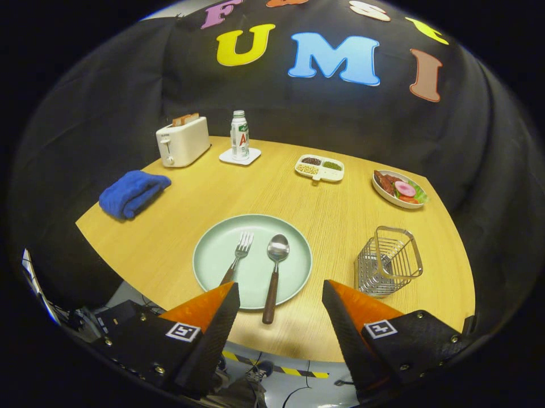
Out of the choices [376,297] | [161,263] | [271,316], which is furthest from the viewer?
[161,263]

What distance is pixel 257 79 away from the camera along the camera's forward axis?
0.64 meters

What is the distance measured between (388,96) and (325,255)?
711 millimetres

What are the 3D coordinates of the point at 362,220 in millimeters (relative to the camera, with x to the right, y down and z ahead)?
(218, 43, 413)

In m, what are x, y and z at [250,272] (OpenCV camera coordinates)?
(-0.039, 0.135, 0.296)

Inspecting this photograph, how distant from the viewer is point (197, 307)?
0.09 metres

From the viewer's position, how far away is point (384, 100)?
51.4cm

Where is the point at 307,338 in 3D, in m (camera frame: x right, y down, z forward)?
(0.051, 0.228, 0.201)

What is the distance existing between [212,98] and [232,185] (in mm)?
645

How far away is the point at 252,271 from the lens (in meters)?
0.30

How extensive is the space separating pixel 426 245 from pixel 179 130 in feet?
2.70

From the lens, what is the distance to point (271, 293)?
242 mm

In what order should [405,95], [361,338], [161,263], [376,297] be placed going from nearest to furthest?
[361,338] < [376,297] < [161,263] < [405,95]

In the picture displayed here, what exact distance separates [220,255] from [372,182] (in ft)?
1.65

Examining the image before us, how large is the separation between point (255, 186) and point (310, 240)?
9.63 inches

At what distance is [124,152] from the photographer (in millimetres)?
828

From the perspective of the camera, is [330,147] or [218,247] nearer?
[218,247]

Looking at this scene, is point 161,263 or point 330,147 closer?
point 161,263

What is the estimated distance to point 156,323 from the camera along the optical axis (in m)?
0.06

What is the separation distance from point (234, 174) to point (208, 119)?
553 mm

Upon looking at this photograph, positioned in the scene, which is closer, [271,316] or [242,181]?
[271,316]

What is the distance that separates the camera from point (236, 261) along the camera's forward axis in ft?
1.00

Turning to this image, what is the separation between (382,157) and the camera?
2.223 ft
